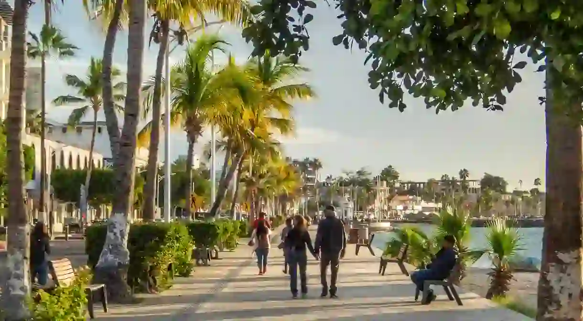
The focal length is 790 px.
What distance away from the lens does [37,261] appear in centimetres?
1493

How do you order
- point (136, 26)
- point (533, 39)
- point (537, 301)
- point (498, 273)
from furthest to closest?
point (498, 273), point (136, 26), point (537, 301), point (533, 39)

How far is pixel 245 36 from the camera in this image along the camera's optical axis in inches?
234

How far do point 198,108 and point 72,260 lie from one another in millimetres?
7383

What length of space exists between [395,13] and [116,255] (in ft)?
32.2

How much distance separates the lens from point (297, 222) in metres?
15.3

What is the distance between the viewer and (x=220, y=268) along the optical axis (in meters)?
22.5

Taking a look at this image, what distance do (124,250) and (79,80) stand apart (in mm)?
48765

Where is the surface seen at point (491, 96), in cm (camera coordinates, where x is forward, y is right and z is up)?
(525, 133, 42)

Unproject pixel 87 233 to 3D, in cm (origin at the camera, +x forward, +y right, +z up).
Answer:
(1459, -375, -134)

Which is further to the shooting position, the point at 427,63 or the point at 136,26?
the point at 136,26

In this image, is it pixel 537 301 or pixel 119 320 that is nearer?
pixel 537 301

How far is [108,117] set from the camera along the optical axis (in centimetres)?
1502

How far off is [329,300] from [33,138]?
2056 inches

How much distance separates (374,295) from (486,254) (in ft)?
12.9

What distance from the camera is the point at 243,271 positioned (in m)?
21.4

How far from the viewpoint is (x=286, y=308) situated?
43.6 ft

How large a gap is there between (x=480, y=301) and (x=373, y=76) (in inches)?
410

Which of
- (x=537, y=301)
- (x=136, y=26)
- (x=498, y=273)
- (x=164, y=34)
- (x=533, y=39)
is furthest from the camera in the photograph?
(x=164, y=34)

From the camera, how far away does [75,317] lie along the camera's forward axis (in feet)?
30.8

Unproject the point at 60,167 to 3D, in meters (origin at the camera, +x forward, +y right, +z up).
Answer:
(69.44, -20.25, -0.59)

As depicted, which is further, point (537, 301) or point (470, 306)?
point (470, 306)

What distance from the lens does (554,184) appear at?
692 cm
